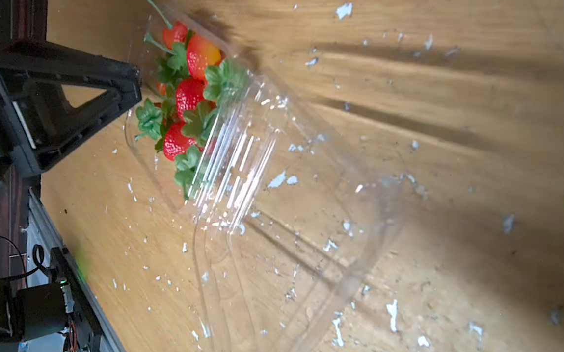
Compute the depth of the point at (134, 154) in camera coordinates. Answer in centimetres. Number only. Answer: 29.0
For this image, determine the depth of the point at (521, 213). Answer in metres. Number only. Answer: 0.120
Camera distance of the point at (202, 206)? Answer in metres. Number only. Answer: 0.223
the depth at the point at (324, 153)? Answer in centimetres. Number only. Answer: 16.4
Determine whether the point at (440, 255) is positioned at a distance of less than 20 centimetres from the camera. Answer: yes
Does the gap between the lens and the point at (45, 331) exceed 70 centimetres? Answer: no
